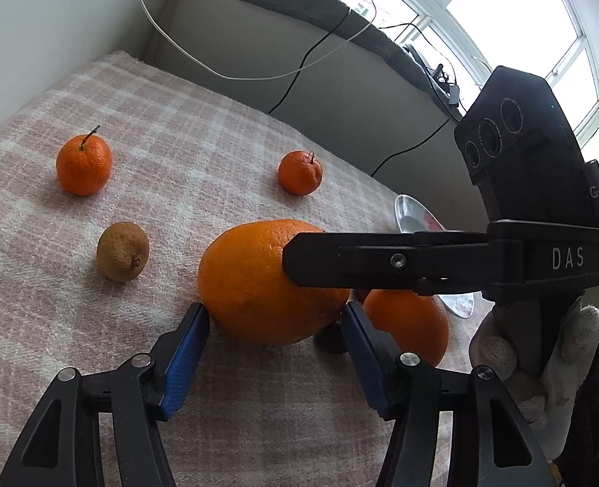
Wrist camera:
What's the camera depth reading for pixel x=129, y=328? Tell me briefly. 10.4 cm or so.
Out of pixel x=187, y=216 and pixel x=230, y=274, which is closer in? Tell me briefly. Pixel x=230, y=274, I think.
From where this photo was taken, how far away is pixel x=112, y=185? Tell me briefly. About 13.9 cm.
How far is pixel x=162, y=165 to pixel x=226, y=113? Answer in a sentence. They're about 12.5 cm apart.
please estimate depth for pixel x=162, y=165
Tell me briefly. 17.2 cm from the camera.
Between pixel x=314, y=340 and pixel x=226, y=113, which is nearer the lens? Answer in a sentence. That would be pixel x=314, y=340.
